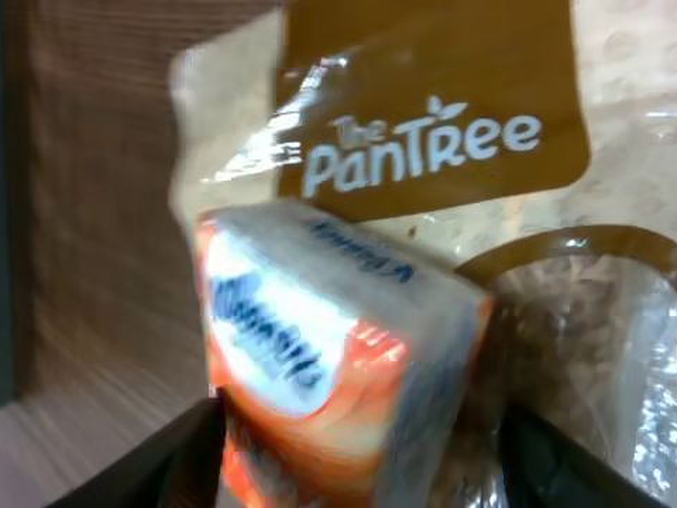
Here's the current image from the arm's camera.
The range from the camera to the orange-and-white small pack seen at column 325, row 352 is 7.0 cm.
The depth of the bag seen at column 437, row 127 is 9.8 cm.
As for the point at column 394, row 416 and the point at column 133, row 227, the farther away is the point at column 133, row 227.
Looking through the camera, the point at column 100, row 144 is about 21.2 cm away.
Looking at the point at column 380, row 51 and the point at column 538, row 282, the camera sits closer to the point at column 538, row 282.
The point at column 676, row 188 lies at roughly 8.2 cm from the camera.
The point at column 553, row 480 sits 6.8 cm from the camera.
